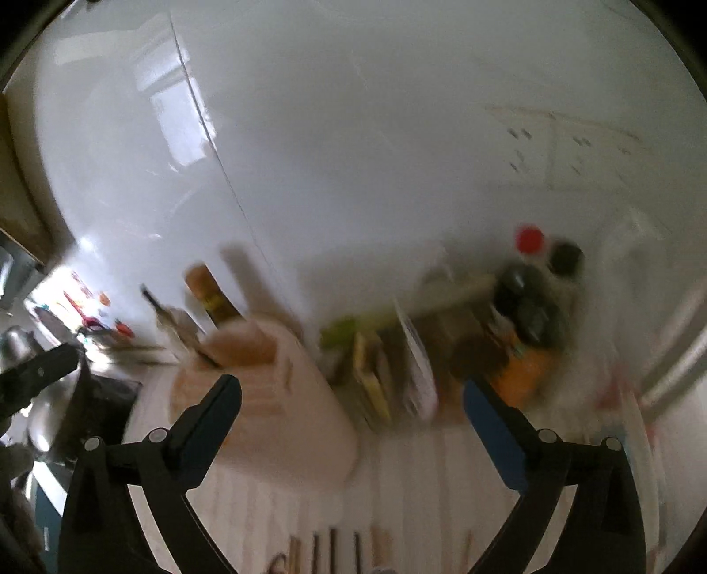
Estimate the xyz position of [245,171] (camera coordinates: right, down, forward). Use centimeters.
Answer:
(-11.8, -14.0, 25.4)

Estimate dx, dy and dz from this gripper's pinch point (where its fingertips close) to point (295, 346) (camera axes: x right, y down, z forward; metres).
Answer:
(-0.053, 0.004, 0.104)

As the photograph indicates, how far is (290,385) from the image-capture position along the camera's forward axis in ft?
0.610

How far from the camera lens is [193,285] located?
0.258 metres

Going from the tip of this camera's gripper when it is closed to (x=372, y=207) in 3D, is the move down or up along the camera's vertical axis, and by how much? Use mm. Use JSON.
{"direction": "up", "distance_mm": 134}

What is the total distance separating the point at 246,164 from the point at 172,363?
42.5 centimetres

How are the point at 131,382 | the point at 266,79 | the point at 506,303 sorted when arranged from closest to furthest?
the point at 266,79
the point at 506,303
the point at 131,382

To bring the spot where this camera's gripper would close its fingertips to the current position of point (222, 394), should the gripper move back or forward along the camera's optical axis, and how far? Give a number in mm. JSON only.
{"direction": "back", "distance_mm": 41}

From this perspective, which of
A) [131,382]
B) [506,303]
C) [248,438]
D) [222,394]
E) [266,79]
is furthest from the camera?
[131,382]

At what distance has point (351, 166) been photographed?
24.8 centimetres

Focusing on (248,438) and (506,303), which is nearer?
(248,438)

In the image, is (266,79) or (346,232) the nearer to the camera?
(266,79)

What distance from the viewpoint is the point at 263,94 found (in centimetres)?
19.8

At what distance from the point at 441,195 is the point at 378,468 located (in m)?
0.319

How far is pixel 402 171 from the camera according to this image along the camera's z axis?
246mm

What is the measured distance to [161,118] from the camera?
20.2cm

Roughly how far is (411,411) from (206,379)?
239 mm

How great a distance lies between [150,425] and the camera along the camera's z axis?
369 mm

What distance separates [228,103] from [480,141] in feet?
0.833

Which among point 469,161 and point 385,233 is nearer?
point 469,161

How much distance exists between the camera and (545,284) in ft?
0.708

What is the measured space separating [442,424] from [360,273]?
217 mm

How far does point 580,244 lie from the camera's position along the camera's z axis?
0.893ft

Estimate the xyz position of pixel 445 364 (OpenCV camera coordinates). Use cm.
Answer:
(9.7, 6.9, 27.8)

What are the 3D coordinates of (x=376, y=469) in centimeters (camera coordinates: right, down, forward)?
(2.6, 20.5, 28.4)

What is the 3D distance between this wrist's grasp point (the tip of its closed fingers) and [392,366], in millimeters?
187

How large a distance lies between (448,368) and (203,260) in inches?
13.38
